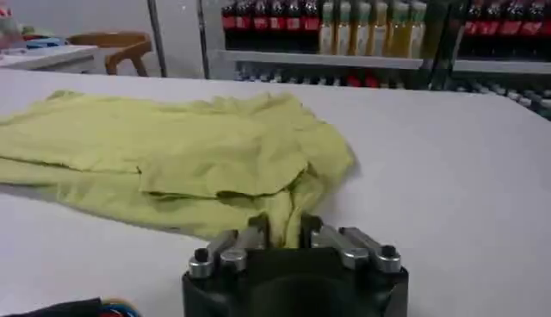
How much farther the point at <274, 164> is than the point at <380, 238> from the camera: 6.3 cm.
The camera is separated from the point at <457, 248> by 21.0 cm.
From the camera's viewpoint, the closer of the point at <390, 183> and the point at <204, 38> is the point at <390, 183>.
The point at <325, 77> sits 146.0 cm from the camera.
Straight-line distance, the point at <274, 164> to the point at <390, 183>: 11.7 cm.
